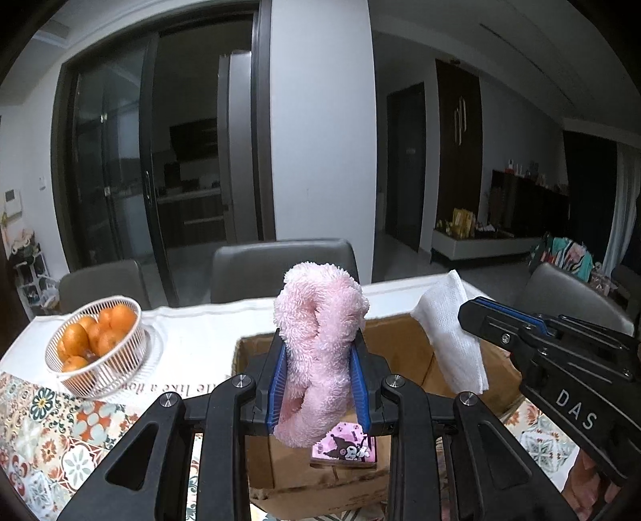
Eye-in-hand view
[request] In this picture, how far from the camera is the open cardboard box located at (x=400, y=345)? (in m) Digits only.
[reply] 0.254
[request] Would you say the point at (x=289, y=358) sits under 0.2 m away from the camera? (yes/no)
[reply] Yes
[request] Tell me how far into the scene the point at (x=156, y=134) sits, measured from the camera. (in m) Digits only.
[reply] 2.435
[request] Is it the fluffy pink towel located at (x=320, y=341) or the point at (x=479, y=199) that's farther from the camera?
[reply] point at (x=479, y=199)
